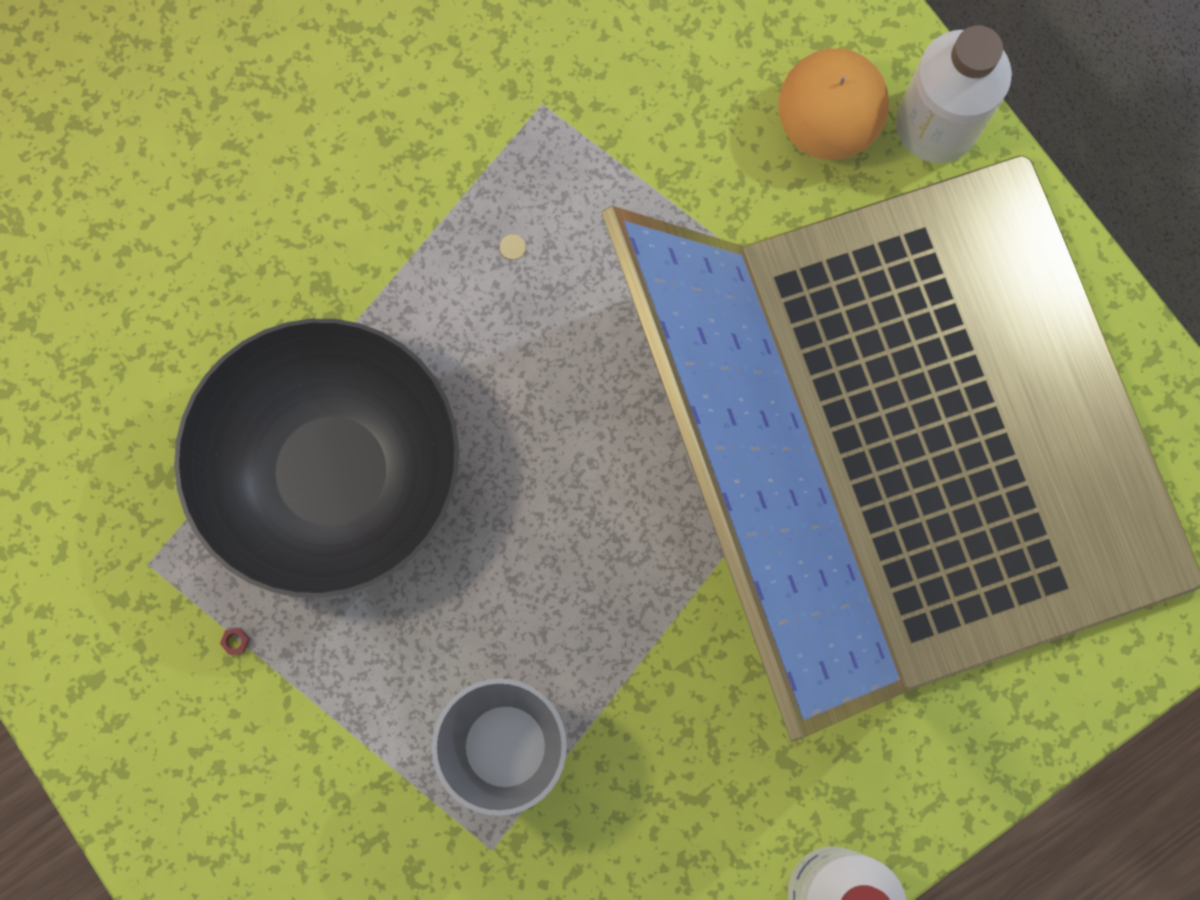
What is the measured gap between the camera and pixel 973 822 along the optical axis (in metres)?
1.032

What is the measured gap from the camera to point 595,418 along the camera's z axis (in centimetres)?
108.0

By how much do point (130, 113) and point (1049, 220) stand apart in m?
0.645

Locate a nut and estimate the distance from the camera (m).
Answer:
(226, 641), 1.045 m

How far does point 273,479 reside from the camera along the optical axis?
41.99 inches

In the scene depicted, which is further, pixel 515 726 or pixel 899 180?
pixel 899 180

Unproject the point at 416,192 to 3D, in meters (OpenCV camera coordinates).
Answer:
(-0.128, -0.180, 1.109)

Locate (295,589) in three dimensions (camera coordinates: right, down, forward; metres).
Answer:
(-0.192, 0.088, 1.004)

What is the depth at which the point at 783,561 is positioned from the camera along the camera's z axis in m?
0.933

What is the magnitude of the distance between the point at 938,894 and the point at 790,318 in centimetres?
86.0

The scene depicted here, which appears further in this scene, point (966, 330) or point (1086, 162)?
point (1086, 162)

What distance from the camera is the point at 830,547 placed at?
1011mm

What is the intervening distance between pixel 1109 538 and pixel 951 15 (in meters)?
0.606

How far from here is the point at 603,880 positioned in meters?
1.024

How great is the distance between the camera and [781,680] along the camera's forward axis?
2.847 feet

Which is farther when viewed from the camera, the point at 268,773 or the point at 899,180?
the point at 899,180

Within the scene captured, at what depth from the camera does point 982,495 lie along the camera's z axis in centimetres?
105.8

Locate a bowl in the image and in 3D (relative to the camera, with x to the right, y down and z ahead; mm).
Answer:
(316, 457), at (-191, 5, 1070)

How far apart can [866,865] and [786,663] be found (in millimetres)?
145
